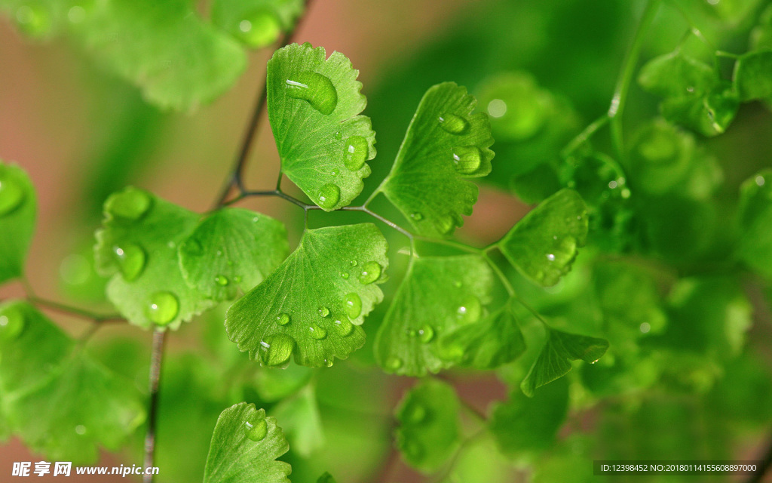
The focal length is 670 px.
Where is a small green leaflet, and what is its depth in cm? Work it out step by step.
Position in the image: (320, 124)
Endpoints: (298, 44), (341, 205)
Apparent size = sqrt((341 - 298)^2 + (205 - 44)^2) = 167 px
Actual size: about 1.3 cm
Distance from the camera = focal length * actual size / apparent size = 670 * 1.3 / 167 = 5.2 cm
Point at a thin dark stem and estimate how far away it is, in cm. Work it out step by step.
Position in the image: (153, 398)
Endpoints: (147, 481), (159, 330)
Apparent size = sqrt((159 - 147)^2 + (481 - 330)^2) = 151 px
Actual size: about 1.6 cm
Distance from the camera = focal length * actual size / apparent size = 670 * 1.6 / 151 = 7.1 cm
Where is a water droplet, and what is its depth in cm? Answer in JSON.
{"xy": [314, 90], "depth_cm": 5.2}
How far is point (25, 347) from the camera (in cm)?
7.0
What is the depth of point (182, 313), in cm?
5.9
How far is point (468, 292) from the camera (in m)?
0.059
